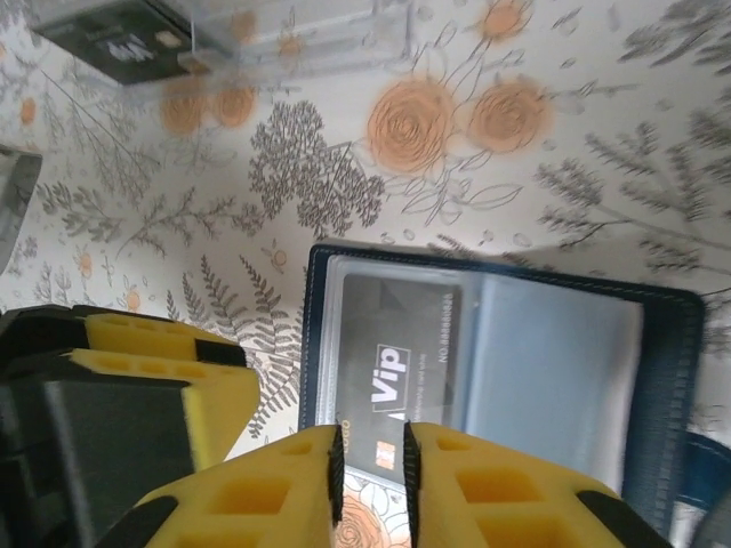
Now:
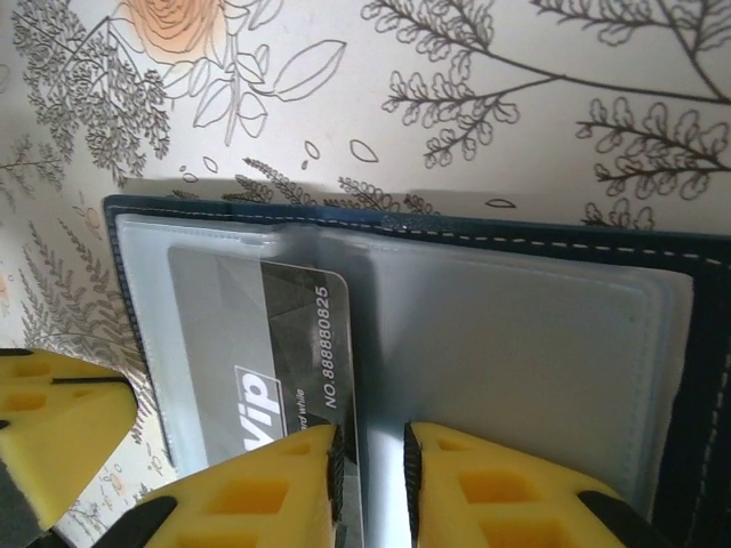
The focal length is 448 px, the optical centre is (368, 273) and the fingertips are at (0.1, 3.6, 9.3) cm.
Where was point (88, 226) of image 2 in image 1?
[272, 263]
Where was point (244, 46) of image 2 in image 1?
[455, 177]
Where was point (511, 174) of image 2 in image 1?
[604, 259]
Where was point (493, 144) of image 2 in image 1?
[597, 245]
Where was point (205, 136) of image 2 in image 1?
[409, 218]
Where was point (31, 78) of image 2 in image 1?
[258, 162]
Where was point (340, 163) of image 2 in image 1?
[506, 245]
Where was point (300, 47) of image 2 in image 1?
[493, 184]
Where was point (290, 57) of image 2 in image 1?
[485, 188]
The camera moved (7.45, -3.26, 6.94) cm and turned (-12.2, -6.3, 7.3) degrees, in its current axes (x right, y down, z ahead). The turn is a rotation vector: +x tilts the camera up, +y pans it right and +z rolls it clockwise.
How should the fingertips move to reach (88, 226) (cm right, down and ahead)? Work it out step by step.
Match in image 1: (272, 263)
Lens distortion: small
Corrected for the turn = (272, 263) rotated by (12.2, 6.3, -7.3) degrees = (314, 176)
Parallax in x = 314 - 88 = 226 px
Pixels from centre = 314 - 368 = -54 px
Depth = (focal length · move right - pixels from centre · move ahead) / parallax = (448 · 7.45 - (-54) · 6.94) / 226 = (3337.6 - (-374.76)) / 226 = 3712.36 / 226 = 16.4 cm
Right of the camera ≈ -10.4 cm
Down from the camera ≈ -1.8 cm
From the fingertips = (right, down, depth) - fingertips = (-10.4, -1.8, 16.4) - (0.1, 3.6, 9.3) = (-10.5, -5.4, 7.1) cm
Between the fingers? no
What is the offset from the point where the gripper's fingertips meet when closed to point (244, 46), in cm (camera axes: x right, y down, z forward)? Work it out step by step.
Match in image 1: (455, 177)
Lens distortion: small
Corrected for the turn = (455, 177) rotated by (12.2, 6.3, -7.3) degrees = (495, 51)
Parallax in x = 495 - 244 = 251 px
Pixels from centre = 495 - 368 = 127 px
Depth = (focal length · move right - pixels from centre · move ahead) / parallax = (448 · 7.45 - 127 · 6.94) / 251 = (3337.6 - 881.38) / 251 = 2456.22 / 251 = 9.8 cm
Right of the camera = (x - centre x) · depth / focal length = (244 - 368) · 9.8 / 448 = -2.7 cm
Down from the camera = (y - centre y) · depth / focal length = (46 - 273) · 9.8 / 448 = -5.0 cm
From the fingertips = (right, down, depth) - fingertips = (-2.7, -5.0, 9.8) - (0.1, 3.6, 9.3) = (-2.8, -8.6, 0.5) cm
Between the fingers? no
